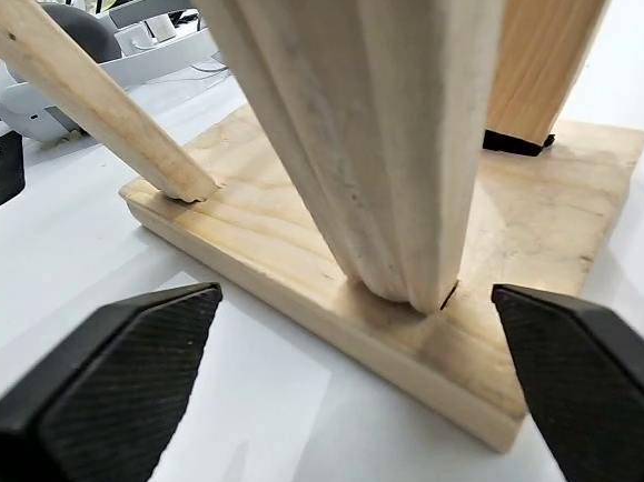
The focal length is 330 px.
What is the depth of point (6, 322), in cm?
19.7
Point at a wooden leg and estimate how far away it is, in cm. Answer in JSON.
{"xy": [31, 43], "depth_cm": 12.5}
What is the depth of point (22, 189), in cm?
33.2
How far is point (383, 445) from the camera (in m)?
0.110
